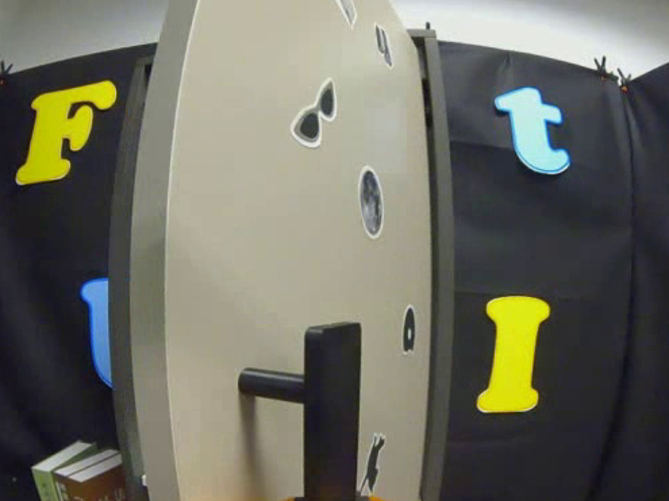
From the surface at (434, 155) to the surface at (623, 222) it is 76 cm.
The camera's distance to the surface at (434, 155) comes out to 40 cm.
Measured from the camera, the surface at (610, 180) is 88 cm away.
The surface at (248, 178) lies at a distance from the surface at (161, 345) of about 7 cm.
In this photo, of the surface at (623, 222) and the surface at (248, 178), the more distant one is the surface at (623, 222).
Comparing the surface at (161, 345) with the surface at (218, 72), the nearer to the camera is the surface at (161, 345).
